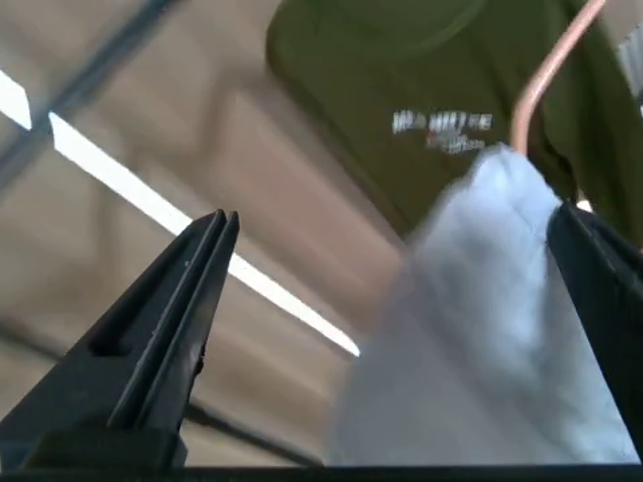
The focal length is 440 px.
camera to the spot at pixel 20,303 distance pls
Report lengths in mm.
534

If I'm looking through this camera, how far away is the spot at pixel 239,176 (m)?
0.613

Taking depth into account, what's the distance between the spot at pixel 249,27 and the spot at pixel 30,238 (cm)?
36.0

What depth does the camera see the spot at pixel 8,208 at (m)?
0.495

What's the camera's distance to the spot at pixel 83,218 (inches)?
21.0

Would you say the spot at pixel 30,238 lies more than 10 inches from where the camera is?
Yes.

